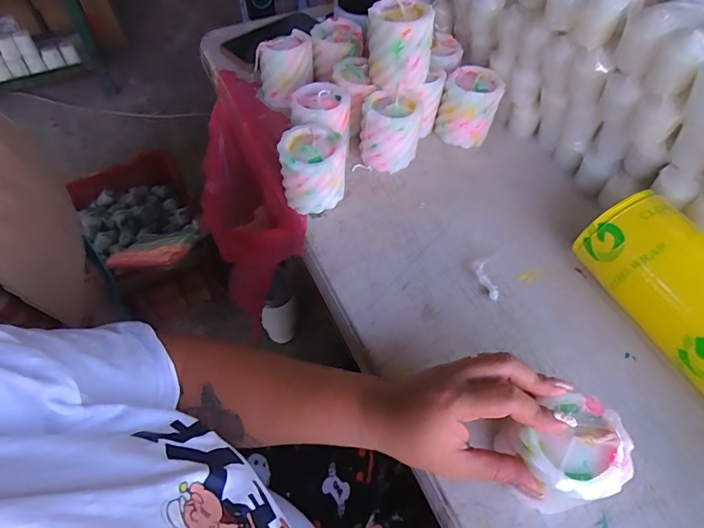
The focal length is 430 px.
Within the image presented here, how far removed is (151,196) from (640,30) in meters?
1.141

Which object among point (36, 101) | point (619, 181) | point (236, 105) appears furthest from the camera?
point (36, 101)

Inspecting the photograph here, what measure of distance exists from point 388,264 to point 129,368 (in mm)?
255

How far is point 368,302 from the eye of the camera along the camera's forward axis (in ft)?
1.374

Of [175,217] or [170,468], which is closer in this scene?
[170,468]

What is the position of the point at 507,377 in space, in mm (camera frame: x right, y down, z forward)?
(103, 76, 290)

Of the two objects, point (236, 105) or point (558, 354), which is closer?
point (558, 354)

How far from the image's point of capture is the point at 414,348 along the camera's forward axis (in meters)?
0.395

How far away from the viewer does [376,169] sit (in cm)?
51.9

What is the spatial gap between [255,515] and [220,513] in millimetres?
28

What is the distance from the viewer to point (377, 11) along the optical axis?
1.515 feet

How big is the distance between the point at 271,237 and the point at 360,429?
0.288m

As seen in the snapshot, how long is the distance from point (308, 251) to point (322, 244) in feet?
0.057

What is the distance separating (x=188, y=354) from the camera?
1.121 feet

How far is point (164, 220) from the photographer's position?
114.0 cm

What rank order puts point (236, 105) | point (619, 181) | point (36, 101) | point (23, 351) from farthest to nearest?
point (36, 101)
point (236, 105)
point (619, 181)
point (23, 351)

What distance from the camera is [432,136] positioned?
0.563 meters

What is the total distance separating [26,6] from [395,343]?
201.2 cm

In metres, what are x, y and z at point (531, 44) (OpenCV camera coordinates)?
(0.194, -0.238, 0.472)

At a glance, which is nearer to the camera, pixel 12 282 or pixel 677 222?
pixel 677 222

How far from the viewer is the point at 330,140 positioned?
0.452m

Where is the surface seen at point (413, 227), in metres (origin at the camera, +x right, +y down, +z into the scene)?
(0.067, -0.040, 0.473)

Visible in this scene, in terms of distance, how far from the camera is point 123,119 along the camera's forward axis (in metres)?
1.754
